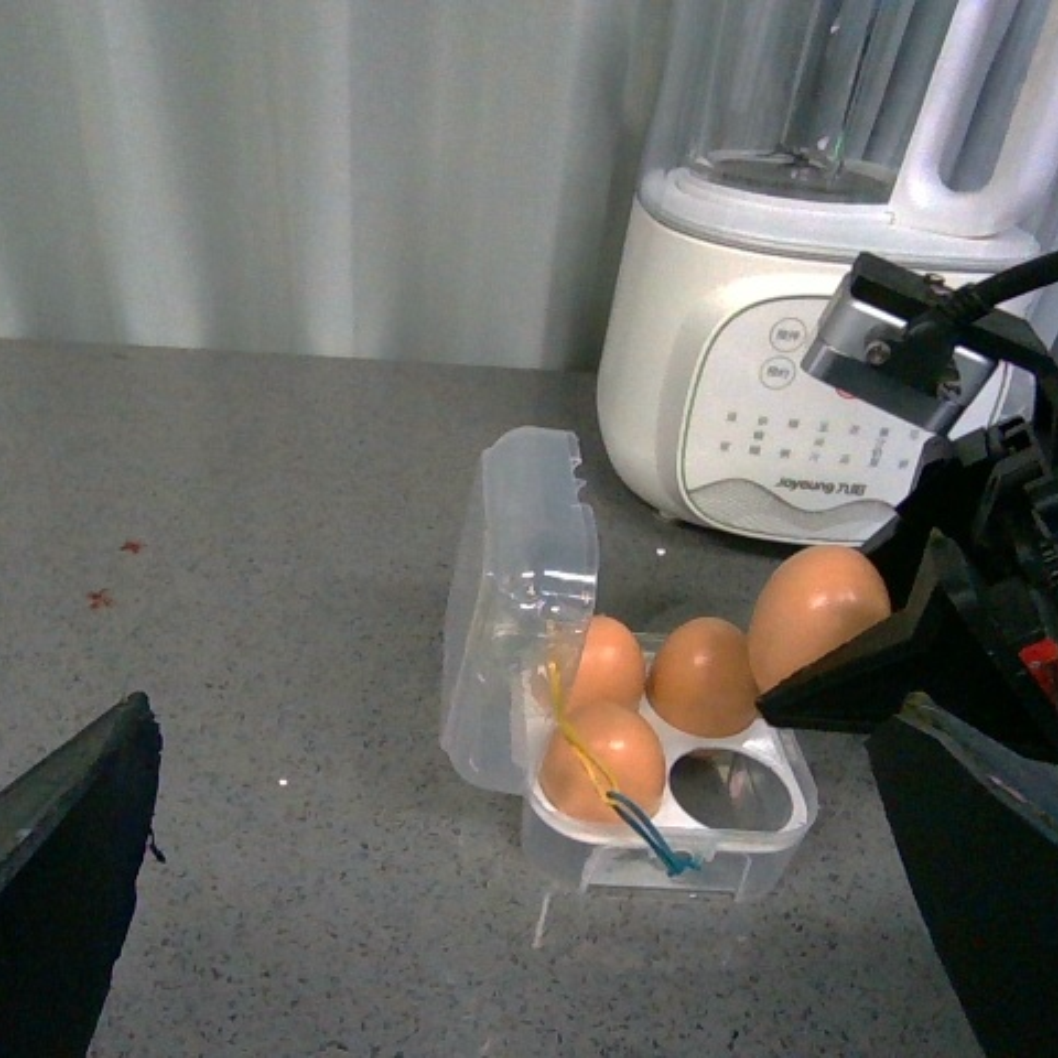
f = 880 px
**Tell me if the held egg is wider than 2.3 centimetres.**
Yes

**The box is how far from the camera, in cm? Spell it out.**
Twenty-nine centimetres

